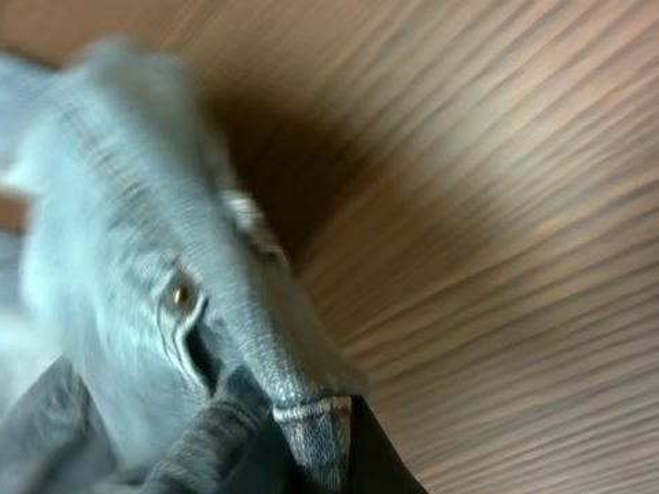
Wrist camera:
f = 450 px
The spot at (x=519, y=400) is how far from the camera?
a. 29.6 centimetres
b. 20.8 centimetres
b
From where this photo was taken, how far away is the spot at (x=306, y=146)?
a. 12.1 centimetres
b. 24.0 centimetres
b
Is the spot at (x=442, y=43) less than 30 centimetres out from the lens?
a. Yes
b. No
a
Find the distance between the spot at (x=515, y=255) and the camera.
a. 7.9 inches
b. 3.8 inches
a
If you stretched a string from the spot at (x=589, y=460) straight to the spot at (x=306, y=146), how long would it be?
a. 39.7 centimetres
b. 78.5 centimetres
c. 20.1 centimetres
c
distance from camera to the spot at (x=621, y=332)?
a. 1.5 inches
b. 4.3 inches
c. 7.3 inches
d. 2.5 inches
c
